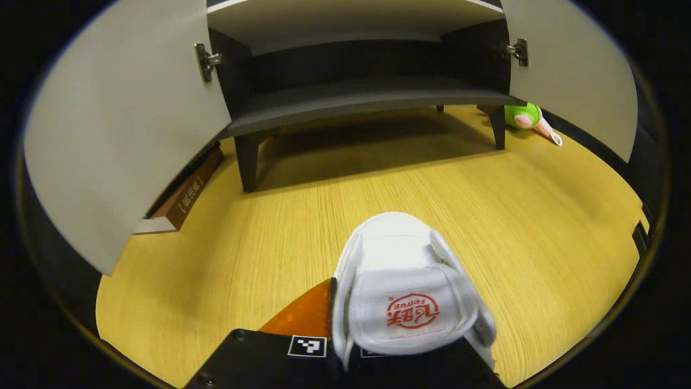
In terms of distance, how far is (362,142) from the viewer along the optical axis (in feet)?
1.420

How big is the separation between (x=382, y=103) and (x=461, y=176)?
0.173 m

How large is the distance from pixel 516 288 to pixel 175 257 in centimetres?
44.3

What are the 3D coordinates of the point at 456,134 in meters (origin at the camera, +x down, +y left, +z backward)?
(-0.148, -0.242, -0.415)

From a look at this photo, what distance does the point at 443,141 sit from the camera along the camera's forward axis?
1.302 feet

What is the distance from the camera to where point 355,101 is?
25.5 cm

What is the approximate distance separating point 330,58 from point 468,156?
36.8 centimetres

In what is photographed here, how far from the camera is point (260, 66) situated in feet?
1.228

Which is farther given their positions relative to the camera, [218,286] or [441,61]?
[441,61]

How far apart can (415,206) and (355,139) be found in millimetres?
249

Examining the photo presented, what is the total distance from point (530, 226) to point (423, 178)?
178mm

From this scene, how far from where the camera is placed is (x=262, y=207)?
31.5 centimetres

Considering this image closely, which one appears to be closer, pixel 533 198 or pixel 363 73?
pixel 533 198

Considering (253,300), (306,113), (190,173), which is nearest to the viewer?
(253,300)

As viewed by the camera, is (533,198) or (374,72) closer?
(533,198)

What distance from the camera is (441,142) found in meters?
0.394

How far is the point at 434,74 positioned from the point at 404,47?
103mm

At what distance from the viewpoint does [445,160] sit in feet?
1.119

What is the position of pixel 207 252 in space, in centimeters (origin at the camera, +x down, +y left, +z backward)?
(9.5, 19.5, -25.4)

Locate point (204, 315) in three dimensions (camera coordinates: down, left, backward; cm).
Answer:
(16.1, 16.3, -17.3)

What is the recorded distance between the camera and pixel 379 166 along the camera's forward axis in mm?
355

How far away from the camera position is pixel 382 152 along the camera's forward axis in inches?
15.30

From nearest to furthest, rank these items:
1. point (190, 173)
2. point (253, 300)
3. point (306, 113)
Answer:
point (253, 300) → point (306, 113) → point (190, 173)
